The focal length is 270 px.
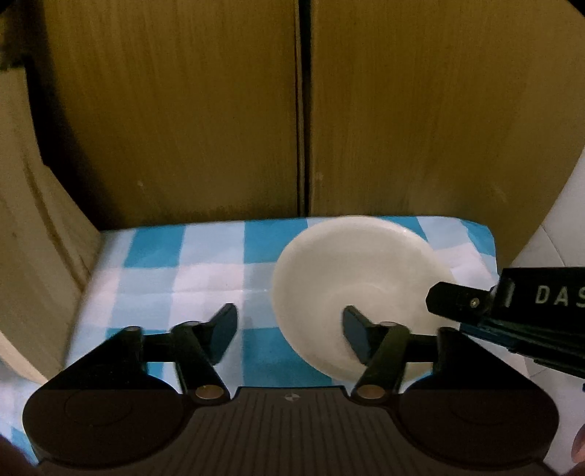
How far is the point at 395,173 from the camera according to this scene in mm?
215

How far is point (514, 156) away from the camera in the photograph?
0.649ft

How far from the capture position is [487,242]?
0.774 ft

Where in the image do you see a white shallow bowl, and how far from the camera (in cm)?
(350, 271), 16.7 cm

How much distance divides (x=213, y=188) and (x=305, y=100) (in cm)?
10.5

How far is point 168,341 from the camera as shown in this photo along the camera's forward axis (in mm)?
90

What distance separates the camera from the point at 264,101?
168 millimetres

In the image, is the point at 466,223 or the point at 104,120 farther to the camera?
the point at 466,223

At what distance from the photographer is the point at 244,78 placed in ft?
0.505

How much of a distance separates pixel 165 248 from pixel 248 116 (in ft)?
0.425

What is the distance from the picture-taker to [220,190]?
22.3 cm

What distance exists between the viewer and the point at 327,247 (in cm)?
16.4

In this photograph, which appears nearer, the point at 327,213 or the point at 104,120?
the point at 104,120

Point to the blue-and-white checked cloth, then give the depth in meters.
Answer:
[205, 257], 0.215 meters

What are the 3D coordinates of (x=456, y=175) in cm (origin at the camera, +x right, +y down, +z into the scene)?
(15.4, -6.8, 21.7)

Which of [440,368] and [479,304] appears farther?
[479,304]

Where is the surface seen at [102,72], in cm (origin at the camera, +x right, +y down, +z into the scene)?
(-13.3, -12.3, 12.7)

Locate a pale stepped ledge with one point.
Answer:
(33,226)

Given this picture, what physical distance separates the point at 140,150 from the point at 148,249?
8.6 cm

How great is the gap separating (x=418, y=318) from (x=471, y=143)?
0.544ft
